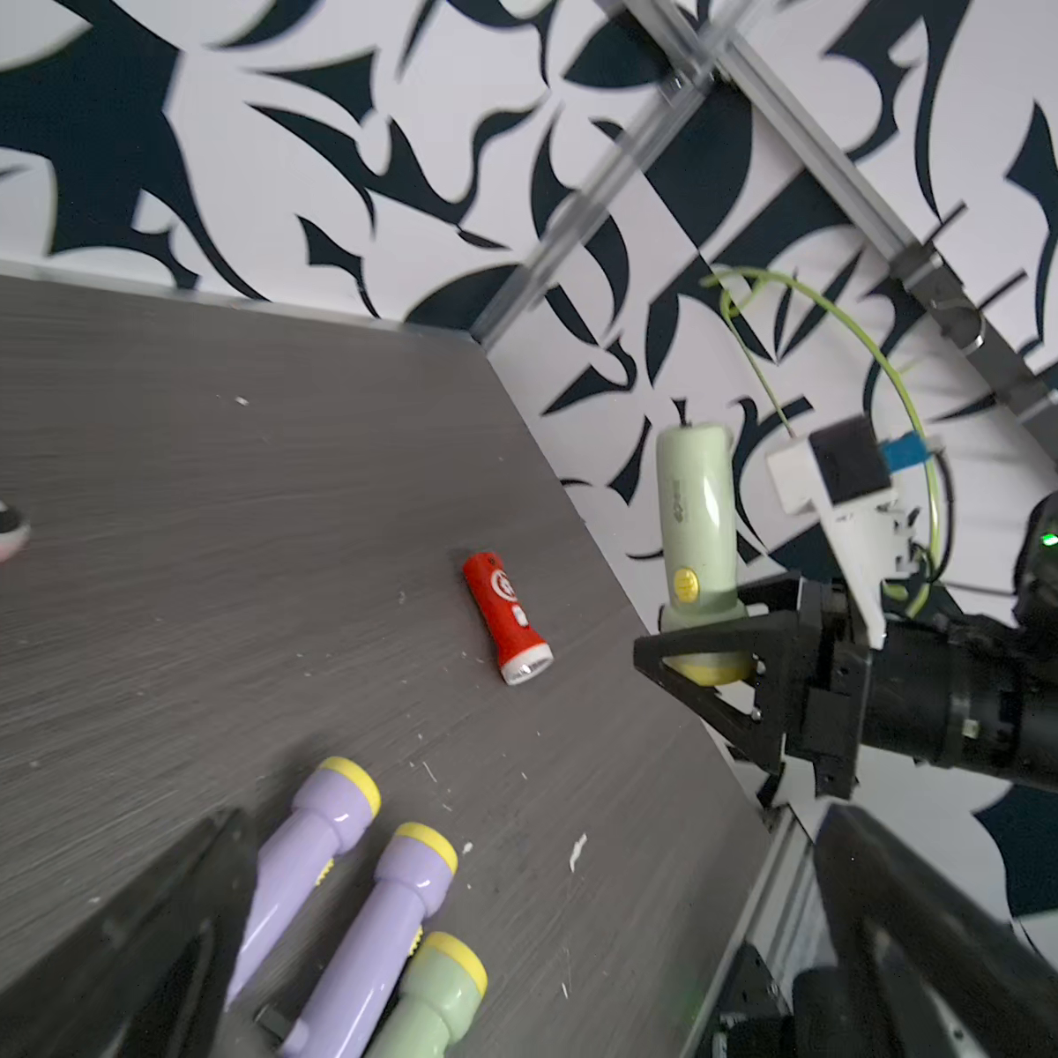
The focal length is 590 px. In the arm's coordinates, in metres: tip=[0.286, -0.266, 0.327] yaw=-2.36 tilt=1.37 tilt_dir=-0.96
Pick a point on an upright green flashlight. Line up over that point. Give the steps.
Upright green flashlight: pixel (693, 512)
Going straight down, the gripper lands: below the image
Gap right in the image ≈ 0.120 m
Gap up in the image ≈ 0.175 m
Image right, in the arm's axes = (cos(yaw), sin(yaw)) = (cos(-2.36), sin(-2.36)) = (-0.710, -0.704)
Image up, in the arm's axes = (-sin(yaw), cos(yaw)) = (0.704, -0.710)
Move = gap right * image right + gap up * image up = 0.120 * (-0.710, -0.704) + 0.175 * (0.704, -0.710) = (0.038, -0.209) m
Goal = tip + move = (0.286, -0.266) + (0.038, -0.209) = (0.324, -0.475) m
Distance to move = sqrt(0.038^2 + (-0.209)^2) = 0.212 m
Lined up before the move (within 0.02 m)? 0.212 >= 0.02, so no
